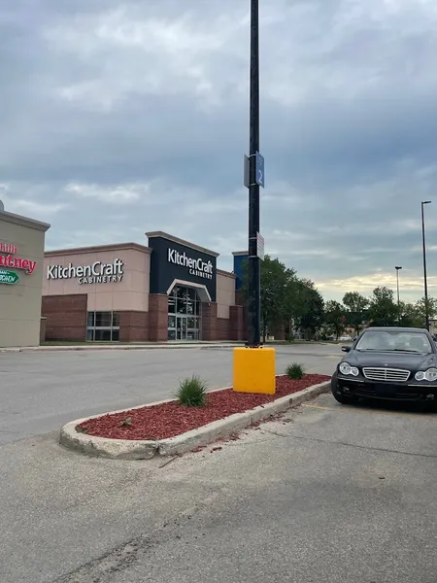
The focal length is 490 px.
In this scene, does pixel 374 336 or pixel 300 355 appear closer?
pixel 374 336

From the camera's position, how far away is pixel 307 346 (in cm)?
4519

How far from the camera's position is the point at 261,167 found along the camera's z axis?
10.1 meters

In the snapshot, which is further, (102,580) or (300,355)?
(300,355)

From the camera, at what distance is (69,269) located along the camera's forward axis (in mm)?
41938

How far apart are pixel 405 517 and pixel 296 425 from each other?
3482mm

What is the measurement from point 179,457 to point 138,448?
474 millimetres

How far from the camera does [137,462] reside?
17.6 feet

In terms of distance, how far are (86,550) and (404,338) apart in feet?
27.2

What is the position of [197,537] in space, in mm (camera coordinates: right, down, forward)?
(-152, 1790, 3598)

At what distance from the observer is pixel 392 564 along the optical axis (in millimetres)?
3268

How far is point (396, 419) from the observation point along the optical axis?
8.11m

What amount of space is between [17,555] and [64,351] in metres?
23.6

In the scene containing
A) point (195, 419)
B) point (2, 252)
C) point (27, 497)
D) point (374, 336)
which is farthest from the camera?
point (2, 252)

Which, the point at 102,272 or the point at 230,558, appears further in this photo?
the point at 102,272

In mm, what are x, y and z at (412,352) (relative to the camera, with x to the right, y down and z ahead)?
(3686, 1155, 9414)

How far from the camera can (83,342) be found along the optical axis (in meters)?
36.8

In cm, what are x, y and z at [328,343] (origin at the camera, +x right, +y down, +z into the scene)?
(1362, 642, 6116)

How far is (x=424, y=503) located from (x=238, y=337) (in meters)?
48.8

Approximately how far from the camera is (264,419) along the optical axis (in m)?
7.74

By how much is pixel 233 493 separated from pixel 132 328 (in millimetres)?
34521

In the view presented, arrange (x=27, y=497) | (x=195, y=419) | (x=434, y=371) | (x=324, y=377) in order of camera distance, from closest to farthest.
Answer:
1. (x=27, y=497)
2. (x=195, y=419)
3. (x=434, y=371)
4. (x=324, y=377)

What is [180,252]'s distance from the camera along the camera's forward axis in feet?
142
